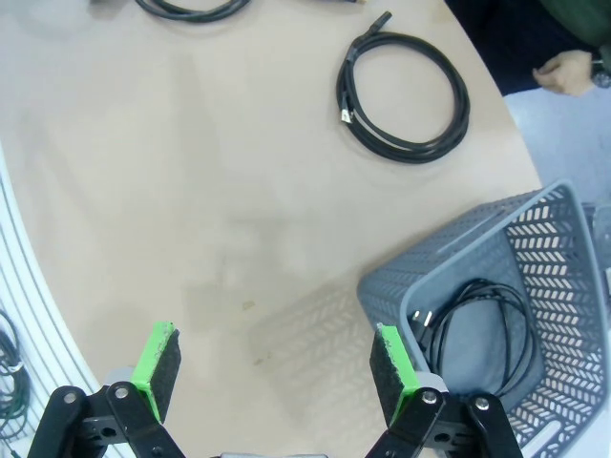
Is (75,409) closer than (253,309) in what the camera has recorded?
Yes

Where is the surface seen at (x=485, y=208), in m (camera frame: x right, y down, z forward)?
(0.194, -0.031, 0.340)

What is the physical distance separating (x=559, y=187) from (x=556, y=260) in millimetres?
98

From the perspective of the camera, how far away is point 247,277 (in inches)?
12.98

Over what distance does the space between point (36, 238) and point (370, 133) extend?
37.6 centimetres

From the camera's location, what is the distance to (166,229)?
0.317 meters

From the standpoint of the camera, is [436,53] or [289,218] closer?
[289,218]

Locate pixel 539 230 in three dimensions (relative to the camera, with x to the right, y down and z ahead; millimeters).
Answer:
(257, -7, 321)

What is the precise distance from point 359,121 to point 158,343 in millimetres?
297

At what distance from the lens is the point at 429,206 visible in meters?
0.363

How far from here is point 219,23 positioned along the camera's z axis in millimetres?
326

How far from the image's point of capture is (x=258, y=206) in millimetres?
332

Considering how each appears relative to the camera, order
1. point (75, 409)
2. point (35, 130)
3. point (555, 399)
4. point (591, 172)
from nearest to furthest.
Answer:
point (75, 409) → point (35, 130) → point (555, 399) → point (591, 172)

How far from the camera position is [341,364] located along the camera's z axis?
0.344 metres

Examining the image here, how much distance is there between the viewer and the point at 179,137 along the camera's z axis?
1.048 ft

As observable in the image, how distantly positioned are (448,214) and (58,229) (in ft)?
1.387

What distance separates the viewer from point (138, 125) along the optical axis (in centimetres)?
31.2

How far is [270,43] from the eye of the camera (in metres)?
0.336

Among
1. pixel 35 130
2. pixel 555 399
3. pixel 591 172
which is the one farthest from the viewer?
pixel 591 172

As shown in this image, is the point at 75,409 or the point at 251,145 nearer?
the point at 75,409

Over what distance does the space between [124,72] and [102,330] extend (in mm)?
272

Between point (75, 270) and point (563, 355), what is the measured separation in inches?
23.16

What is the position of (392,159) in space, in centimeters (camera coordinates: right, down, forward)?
(9.2, -8.2, 35.3)
